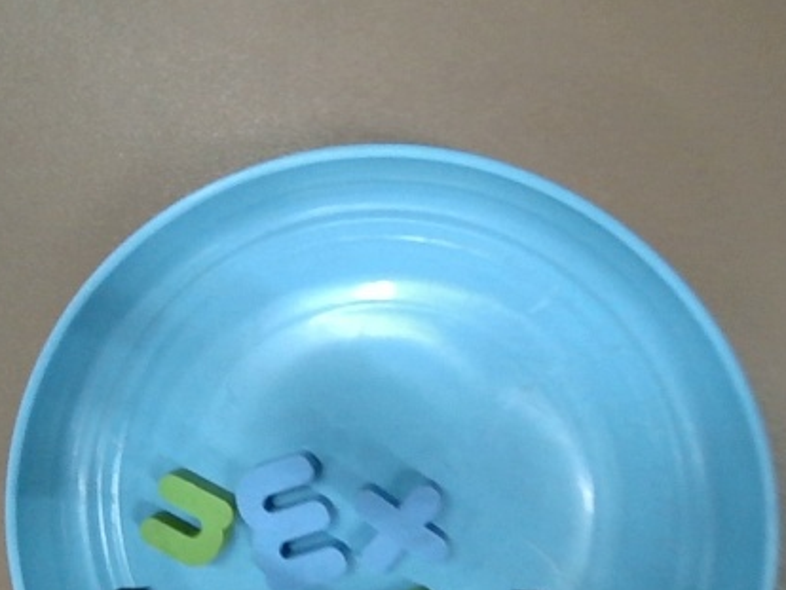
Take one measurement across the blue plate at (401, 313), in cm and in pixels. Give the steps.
Real span ≈ 19.6 cm
Opposite edges: (10, 479), (771, 479)
Span in the image = 771 - 10 = 761 px
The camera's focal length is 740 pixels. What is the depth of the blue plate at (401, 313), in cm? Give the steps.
Depth = focal length * real span / span in the image = 740 * 19.6 / 761 = 19.1 cm
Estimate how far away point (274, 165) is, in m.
0.186
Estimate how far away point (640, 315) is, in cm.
18.9
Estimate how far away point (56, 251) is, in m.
0.216
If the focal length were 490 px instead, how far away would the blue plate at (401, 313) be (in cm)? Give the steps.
Depth = focal length * real span / span in the image = 490 * 19.6 / 761 = 12.6 cm
